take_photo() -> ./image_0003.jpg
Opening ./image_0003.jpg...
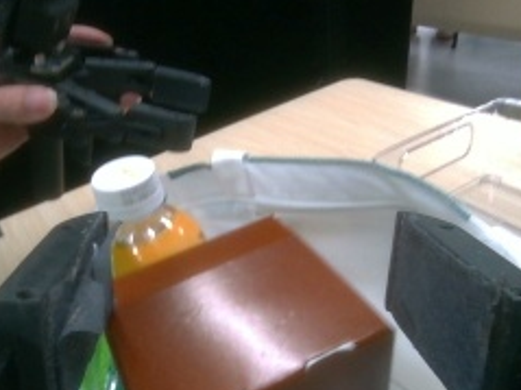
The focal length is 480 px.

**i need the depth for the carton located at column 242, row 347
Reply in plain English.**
11.0 centimetres.

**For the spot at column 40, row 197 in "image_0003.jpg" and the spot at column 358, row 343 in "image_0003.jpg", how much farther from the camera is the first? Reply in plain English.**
24.0 centimetres farther.

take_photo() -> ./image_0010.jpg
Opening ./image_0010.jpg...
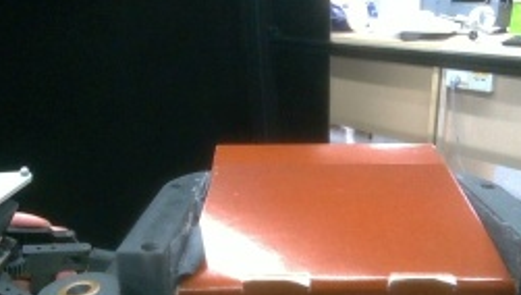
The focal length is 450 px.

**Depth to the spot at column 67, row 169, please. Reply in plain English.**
I'd say 131.1 centimetres.

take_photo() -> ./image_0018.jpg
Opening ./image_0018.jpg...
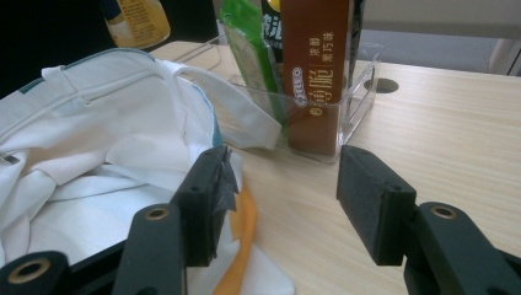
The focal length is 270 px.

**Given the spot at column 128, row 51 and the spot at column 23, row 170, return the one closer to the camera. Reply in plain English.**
The spot at column 128, row 51, I think.

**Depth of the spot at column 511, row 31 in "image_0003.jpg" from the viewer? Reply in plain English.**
Roughly 160.4 centimetres from the viewpoint.

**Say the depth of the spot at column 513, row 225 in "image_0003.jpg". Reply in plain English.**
40.6 centimetres, roughly.

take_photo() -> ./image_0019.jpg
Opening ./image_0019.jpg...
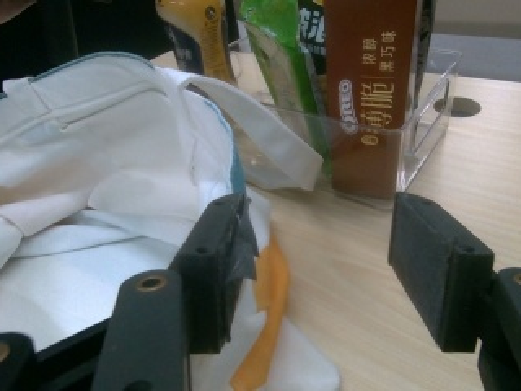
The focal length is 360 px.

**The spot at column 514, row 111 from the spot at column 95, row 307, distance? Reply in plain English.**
Close to 43.6 centimetres.

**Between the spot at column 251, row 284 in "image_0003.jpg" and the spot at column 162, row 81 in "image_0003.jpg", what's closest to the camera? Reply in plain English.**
The closer one is the spot at column 251, row 284 in "image_0003.jpg".

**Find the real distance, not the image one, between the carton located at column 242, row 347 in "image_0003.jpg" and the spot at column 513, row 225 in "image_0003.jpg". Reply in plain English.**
Approximately 36.2 centimetres.

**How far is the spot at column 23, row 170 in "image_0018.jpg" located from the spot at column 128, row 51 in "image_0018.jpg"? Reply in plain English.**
Estimated: 19.2 centimetres.

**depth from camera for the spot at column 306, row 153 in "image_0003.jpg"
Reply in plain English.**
The depth is 54.6 centimetres.

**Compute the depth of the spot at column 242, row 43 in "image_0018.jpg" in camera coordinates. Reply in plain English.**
About 26.4 centimetres from the camera.

